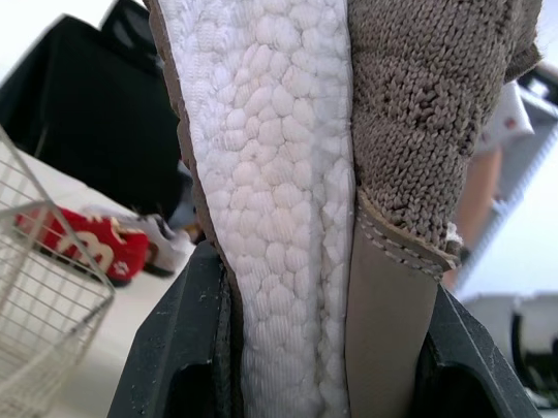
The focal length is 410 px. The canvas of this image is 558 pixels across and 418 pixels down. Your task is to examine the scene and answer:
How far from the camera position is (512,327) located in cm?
29.6

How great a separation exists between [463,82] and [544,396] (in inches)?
12.29

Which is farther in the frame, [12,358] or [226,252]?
[12,358]

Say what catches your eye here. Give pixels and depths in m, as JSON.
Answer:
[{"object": "white sole", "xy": [280, 175], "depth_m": 0.061}]

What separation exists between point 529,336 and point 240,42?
1.015ft

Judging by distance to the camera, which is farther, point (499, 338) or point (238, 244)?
point (499, 338)

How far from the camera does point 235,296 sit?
65 mm

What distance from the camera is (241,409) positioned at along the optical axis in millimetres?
65

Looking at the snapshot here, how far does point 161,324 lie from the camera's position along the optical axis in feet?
0.200

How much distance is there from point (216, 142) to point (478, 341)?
0.050 meters

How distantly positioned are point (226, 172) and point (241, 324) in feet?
0.079

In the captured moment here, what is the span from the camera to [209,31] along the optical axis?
0.065 metres

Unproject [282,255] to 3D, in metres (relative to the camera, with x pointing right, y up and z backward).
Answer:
(0.000, -0.007, -0.060)

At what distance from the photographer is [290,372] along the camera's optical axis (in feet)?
0.201

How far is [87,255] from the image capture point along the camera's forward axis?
0.262 meters

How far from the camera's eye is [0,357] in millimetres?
281

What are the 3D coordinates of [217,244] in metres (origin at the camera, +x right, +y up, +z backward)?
(-0.010, -0.006, -0.066)
